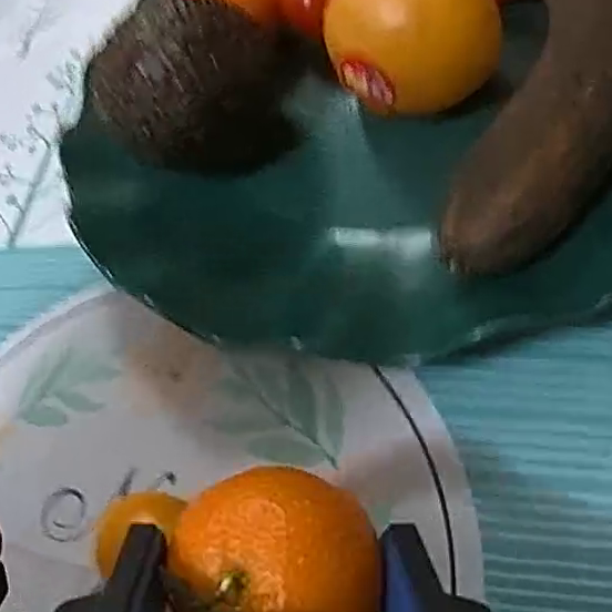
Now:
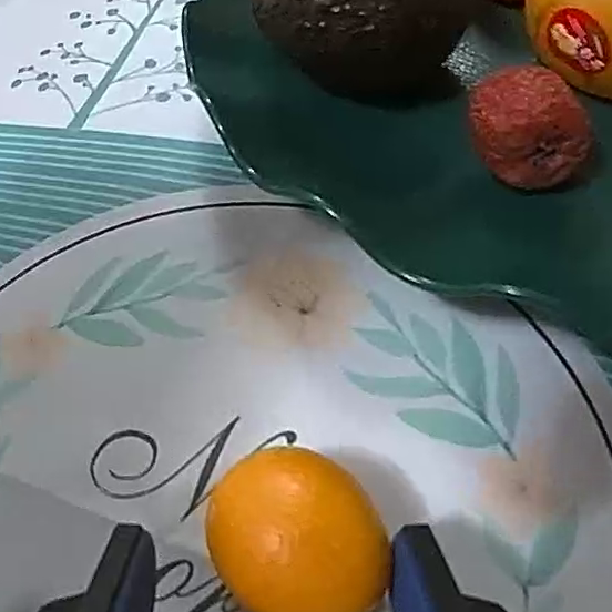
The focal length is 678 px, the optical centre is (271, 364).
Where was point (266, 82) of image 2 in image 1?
[131, 183]
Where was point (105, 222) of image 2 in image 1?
[37, 326]
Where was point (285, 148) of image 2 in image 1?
[141, 244]
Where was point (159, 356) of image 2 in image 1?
[79, 429]
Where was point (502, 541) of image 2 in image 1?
hidden
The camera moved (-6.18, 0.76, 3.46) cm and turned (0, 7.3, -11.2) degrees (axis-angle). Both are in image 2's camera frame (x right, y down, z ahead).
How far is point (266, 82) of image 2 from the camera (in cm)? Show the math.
Same point in image 1: (131, 183)
Lens distortion: too large to triangulate
Depth by eye ≈ 18.2 cm
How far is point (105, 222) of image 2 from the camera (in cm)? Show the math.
Same point in image 1: (37, 326)
Lens distortion: too large to triangulate
Depth by eye ≈ 18.8 cm
